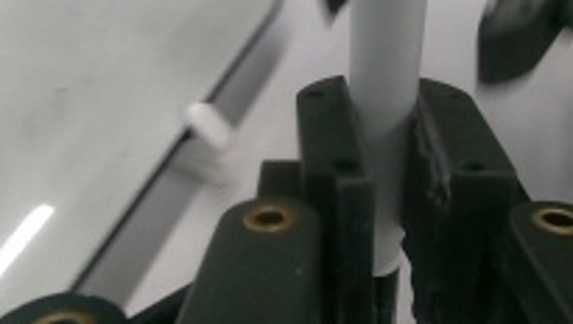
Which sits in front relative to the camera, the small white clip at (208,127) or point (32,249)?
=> The nearer one is point (32,249).
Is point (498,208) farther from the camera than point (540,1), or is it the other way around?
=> Point (540,1), by depth.
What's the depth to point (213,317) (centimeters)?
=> Point (213,317) sits about 6 centimeters away.
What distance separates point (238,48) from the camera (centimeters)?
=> Around 27 centimeters.
